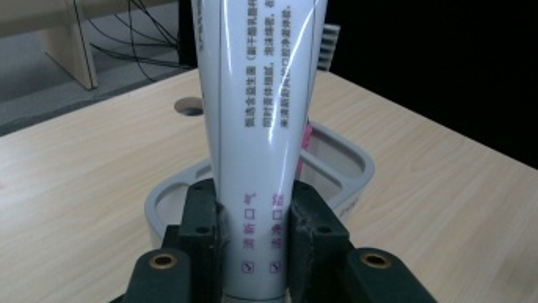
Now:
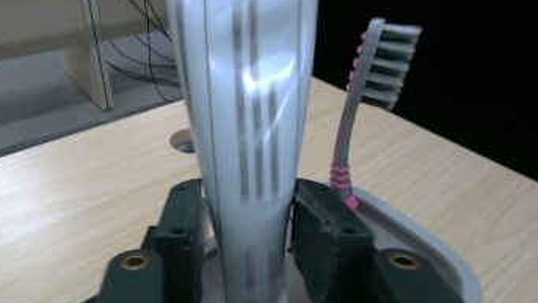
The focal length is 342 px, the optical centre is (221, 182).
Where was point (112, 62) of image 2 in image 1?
[92, 41]
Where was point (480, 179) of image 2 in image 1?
[413, 129]
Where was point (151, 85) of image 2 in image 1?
[133, 64]
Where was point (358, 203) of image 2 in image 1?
[312, 130]
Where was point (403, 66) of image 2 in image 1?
[333, 47]
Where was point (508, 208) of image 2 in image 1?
[430, 148]
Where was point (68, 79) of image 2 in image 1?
[48, 59]
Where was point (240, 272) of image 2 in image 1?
moved
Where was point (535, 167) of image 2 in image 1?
[473, 126]
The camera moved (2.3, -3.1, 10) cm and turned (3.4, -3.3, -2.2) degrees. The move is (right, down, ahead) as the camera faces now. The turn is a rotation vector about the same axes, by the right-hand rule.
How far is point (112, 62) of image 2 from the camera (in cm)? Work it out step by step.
Match in image 1: (92, 41)
Lens distortion: small
With the camera's turn undone = (92, 41) rotated by (-3.4, 3.3, 2.2) degrees = (121, 62)
Parallax in x = 121 - 112 = 9 px, too small to triangulate
Estimated depth: about 192.7 cm
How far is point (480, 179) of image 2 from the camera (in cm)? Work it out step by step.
Match in image 1: (413, 129)
Lens distortion: small
With the camera's turn undone = (413, 129) rotated by (-3.4, 3.3, 2.2) degrees = (440, 156)
Parallax in x = 440 - 480 = -40 px
Pixels from centre = 440 - 221 = 219 px
Depth = (focal length * move right - pixels from centre * move ahead) / parallax = (342 * 2.3 - 219 * 10) / (-40) = (786.6 - 2190) / (-40) = -1403.4 / (-40) = 35.1 cm
